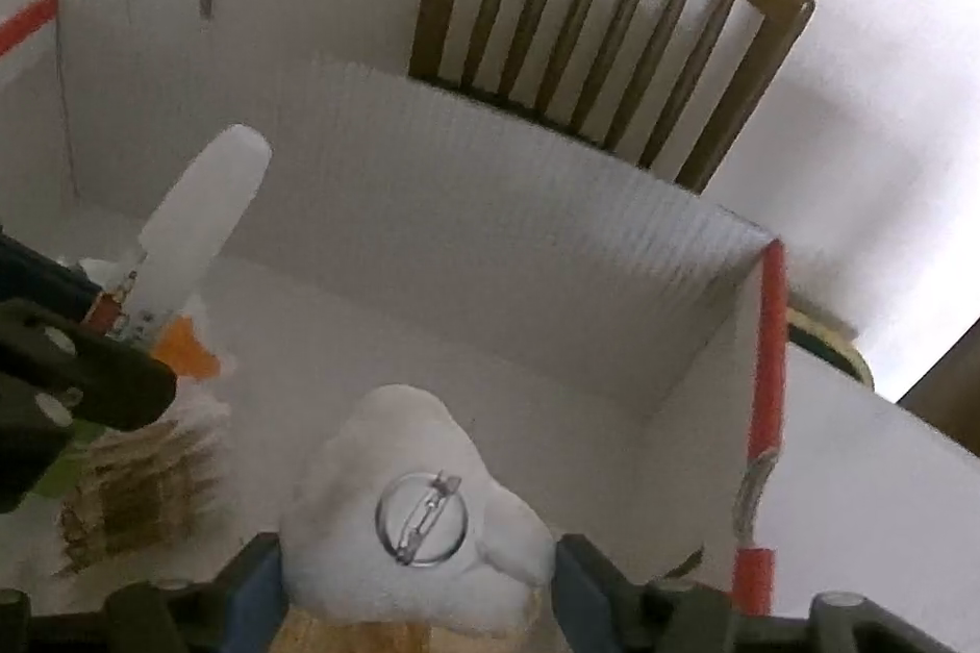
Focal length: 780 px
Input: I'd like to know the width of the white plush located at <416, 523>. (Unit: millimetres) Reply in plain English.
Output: To grasp the white plush located at <416, 523>, the gripper must open about 46 millimetres.
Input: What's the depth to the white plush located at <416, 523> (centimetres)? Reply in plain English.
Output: The distance between the lens and the white plush located at <416, 523> is 13.5 centimetres.
